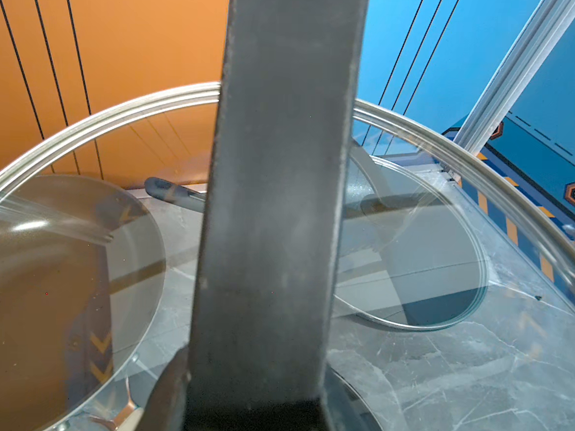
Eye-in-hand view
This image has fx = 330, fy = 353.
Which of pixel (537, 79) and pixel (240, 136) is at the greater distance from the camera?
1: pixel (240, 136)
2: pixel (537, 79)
2: pixel (537, 79)
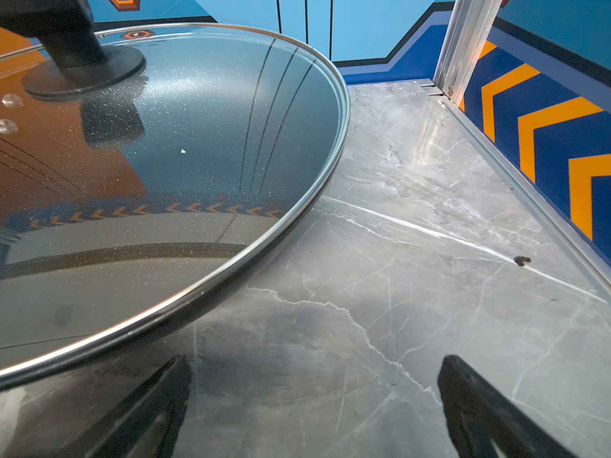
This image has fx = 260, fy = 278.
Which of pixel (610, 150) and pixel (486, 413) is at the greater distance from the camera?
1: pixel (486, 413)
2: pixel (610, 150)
2: pixel (610, 150)
